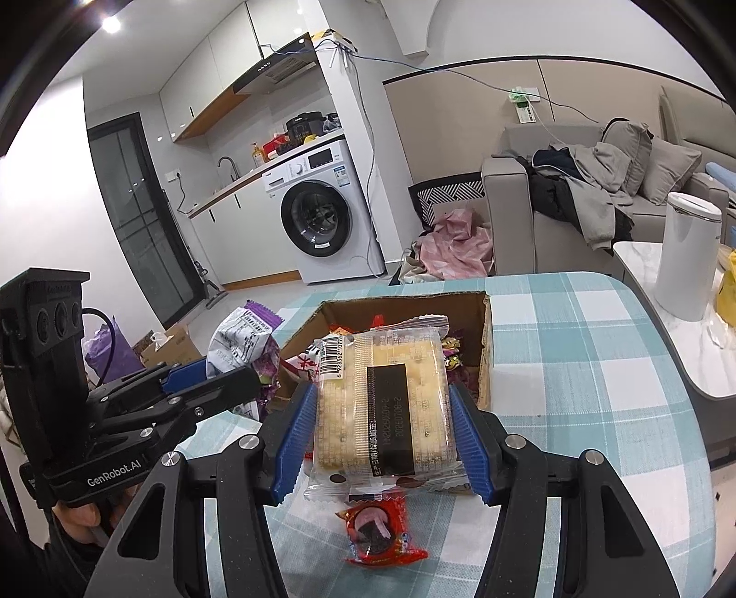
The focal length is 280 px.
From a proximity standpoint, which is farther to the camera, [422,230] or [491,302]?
[422,230]

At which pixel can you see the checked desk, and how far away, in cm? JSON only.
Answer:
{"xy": [575, 368], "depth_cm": 27.5}

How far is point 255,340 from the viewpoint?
6.41 inches

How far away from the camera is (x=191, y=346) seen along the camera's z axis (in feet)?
4.358

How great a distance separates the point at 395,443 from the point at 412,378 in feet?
0.100

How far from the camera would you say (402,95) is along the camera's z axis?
1542mm

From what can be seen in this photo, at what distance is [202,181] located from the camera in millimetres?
2168

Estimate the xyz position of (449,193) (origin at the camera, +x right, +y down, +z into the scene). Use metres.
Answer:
(0.487, -0.888, 1.836)

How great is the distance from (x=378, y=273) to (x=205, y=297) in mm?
1883

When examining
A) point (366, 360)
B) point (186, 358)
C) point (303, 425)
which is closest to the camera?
point (303, 425)

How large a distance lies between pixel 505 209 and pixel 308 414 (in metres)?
1.226

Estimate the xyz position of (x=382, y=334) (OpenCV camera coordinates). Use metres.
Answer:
(0.001, 0.008, 0.141)

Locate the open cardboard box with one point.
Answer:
(483, 350)

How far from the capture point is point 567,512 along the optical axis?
0.180ft

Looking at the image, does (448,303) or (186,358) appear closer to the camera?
(448,303)

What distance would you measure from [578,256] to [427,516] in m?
1.260

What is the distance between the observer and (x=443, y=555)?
0.165m

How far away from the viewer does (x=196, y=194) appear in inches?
84.60

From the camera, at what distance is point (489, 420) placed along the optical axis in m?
0.088

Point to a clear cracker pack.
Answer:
(384,405)
